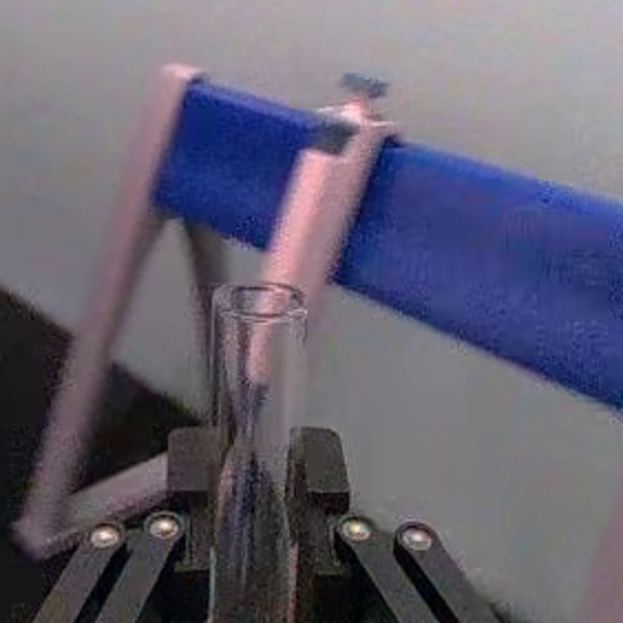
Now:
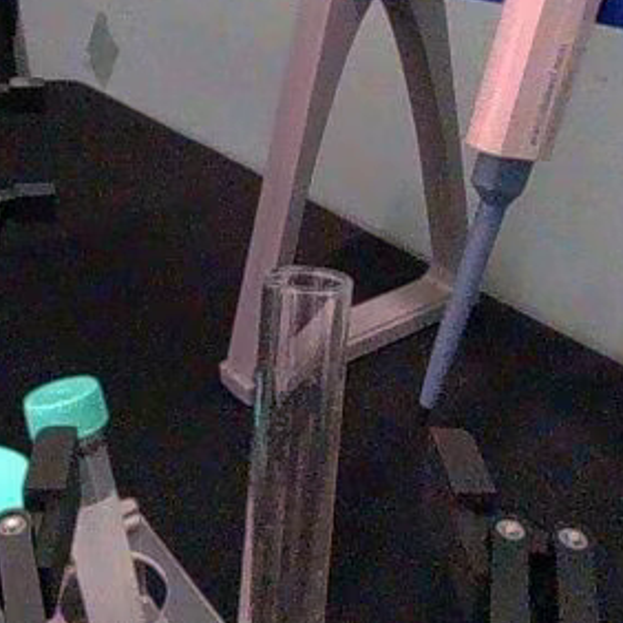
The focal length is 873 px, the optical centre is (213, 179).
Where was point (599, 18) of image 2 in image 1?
[335, 280]
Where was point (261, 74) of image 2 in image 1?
[70, 238]
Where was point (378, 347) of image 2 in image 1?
[165, 503]
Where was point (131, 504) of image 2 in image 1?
out of view
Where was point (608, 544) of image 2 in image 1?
out of view
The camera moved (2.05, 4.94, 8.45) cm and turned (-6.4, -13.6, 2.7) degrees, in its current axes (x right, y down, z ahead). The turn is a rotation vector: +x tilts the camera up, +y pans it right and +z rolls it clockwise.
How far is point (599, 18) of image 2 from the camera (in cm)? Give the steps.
Match in image 1: (335, 280)
Lens distortion: small
Without the rotation = (335, 280) rotated by (6.4, 13.6, -2.7) degrees = (559, 174)
Shift in y = 174 - 18 = 156 px
Pixels from centre = 174 - 179 = -5 px
Depth = (focal length × move down - pixels from centre × move ahead) / shift = (873 × 4.94 - (-5) × 8.45) / 156 = (4312.62 - (-42.25)) / 156 = 4354.87 / 156 = 27.9 cm
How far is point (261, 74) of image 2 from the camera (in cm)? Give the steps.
Match in image 1: (70, 238)
Lens distortion: small
Without the rotation = (70, 238) rotated by (6.4, 13.6, -2.7) degrees = (279, 142)
Shift in y = 142 - 74 = 68 px
Pixels from centre = 142 - 179 = -37 px
Depth = (focal length × move down - pixels from centre × move ahead) / shift = (873 × 4.94 - (-37) × 8.45) / 68 = (4312.62 - (-312.65)) / 68 = 4625.27 / 68 = 68.0 cm
